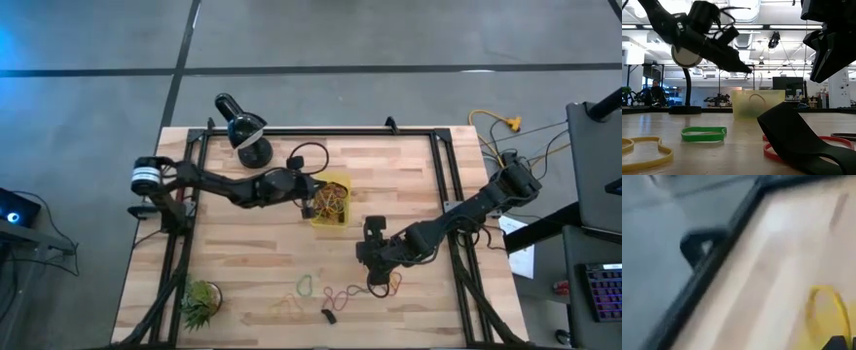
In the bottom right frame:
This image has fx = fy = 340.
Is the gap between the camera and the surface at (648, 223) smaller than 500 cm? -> Yes.
